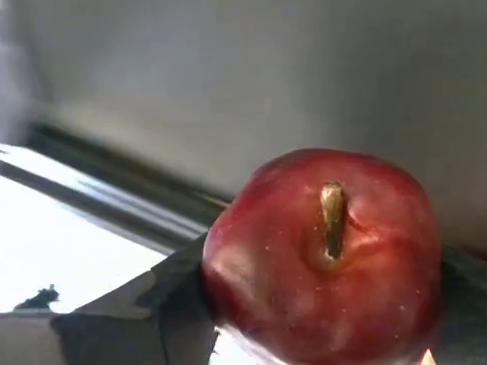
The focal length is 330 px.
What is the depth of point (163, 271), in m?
0.074
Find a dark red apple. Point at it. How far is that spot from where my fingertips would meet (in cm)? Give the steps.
Where the fingertips would meet: pixel (314, 243), depth ≈ 11.0 cm
Dark red apple: pixel (327, 252), depth ≈ 6.8 cm
Forward = object depth - fingertip depth = 6.8 - 11.0 = -4.2 cm
Right of the fingertips ≈ -0.1 cm
Down from the fingertips ≈ -0.5 cm
Distance = sqrt(forward^2 + right^2 + down^2) = sqrt((-4.2)^2 + (-0.1)^2 + (-0.5)^2) = 4.2 cm
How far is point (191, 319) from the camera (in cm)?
7.4
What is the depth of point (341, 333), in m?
0.063
